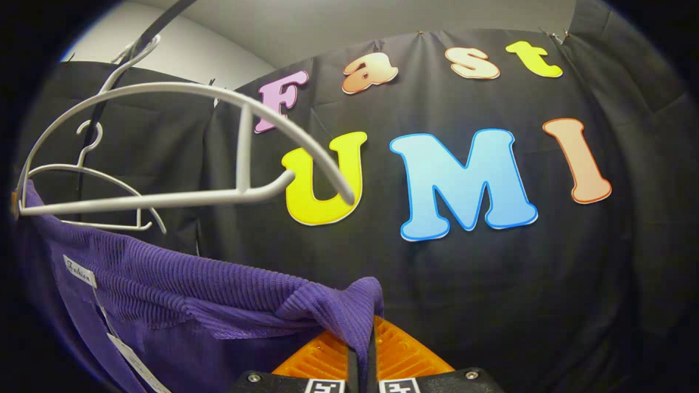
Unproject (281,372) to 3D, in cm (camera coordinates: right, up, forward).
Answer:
(-3.1, -8.3, 7.0)

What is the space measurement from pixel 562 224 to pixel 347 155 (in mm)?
619

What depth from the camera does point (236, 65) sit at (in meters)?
1.799

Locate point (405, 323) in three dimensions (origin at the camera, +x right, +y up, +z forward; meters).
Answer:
(0.119, -0.310, 0.431)

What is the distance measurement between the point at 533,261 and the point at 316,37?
261.0cm

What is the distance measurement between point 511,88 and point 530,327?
0.753 meters

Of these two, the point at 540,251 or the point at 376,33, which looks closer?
the point at 540,251

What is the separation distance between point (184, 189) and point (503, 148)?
118.0cm

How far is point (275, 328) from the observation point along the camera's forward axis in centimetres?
11.9

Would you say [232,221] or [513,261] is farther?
[232,221]

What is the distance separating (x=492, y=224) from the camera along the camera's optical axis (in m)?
0.445

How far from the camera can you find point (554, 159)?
1.385 feet

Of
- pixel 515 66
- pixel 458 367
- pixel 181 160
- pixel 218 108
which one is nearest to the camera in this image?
pixel 458 367

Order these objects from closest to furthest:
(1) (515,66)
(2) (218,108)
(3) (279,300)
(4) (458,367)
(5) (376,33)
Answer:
(3) (279,300) < (4) (458,367) < (1) (515,66) < (2) (218,108) < (5) (376,33)

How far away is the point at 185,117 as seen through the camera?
3.028ft

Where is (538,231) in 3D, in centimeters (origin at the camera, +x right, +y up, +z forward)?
(41.9, -8.2, 39.5)

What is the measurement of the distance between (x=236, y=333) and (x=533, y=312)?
0.554m

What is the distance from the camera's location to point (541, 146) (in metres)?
0.449

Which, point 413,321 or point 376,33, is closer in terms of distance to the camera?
point 413,321

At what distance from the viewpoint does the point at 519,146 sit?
476 millimetres

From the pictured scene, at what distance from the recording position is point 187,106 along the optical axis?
36.99 inches

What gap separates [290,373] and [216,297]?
0.073 meters

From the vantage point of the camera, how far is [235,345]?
0.121 metres
